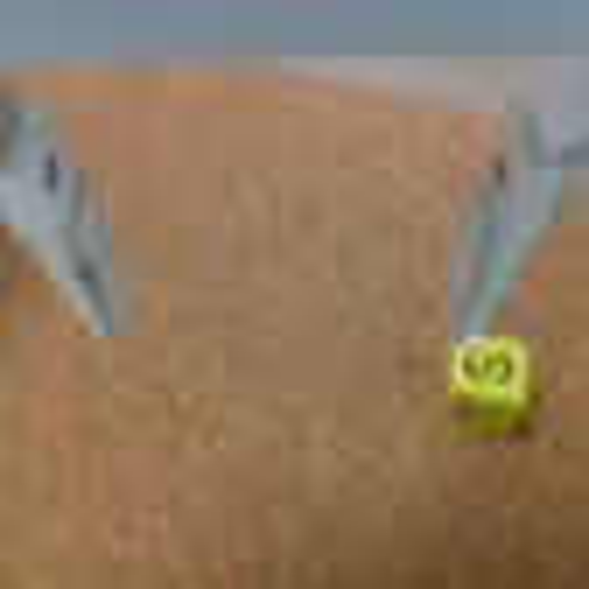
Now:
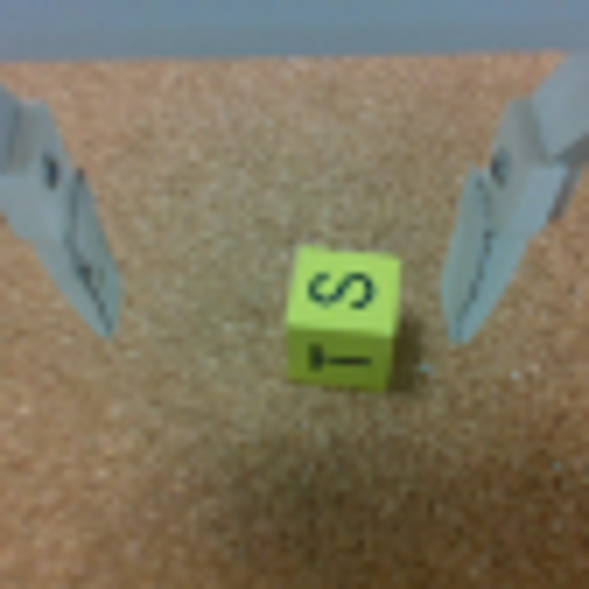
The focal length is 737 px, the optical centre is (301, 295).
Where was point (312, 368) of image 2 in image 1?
[457, 417]
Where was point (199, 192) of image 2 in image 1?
[359, 263]
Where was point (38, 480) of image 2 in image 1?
[270, 483]
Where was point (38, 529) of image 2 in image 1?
[275, 517]
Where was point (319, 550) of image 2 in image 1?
[465, 546]
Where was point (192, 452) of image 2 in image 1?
[373, 470]
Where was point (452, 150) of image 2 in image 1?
[552, 239]
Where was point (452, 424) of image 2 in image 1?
[555, 463]
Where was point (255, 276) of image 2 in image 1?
[407, 337]
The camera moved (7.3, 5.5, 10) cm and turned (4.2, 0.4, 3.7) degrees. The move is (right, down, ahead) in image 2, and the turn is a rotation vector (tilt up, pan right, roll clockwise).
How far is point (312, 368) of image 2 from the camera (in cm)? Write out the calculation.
Same point in image 1: (457, 417)
Lens distortion: small
Without the rotation = (457, 417) rotated by (-4.2, -0.4, -3.7) degrees = (463, 463)
Disparity in x = 463 − 312 = 151 px
Pixels from centre = 463 − 301 = 162 px
Depth = (focal length × move right − pixels from centre × move ahead) ÷ disparity = (737 × 7.3 − 162 × 10) ÷ 151 = (5380.1 − 1620) ÷ 151 = 3760.1 ÷ 151 = 24.9 cm
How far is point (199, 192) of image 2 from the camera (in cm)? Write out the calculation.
Same point in image 1: (359, 263)
Lens distortion: small
Without the rotation = (359, 263) rotated by (-4.2, -0.4, -3.7) degrees = (353, 314)
Disparity in x = 353 − 199 = 154 px
Pixels from centre = 353 − 301 = 52 px
Depth = (focal length × move right − pixels from centre × move ahead) ÷ disparity = (737 × 7.3 − 52 × 10) ÷ 154 = (5380.1 − 520) ÷ 154 = 4860.1 ÷ 154 = 31.6 cm
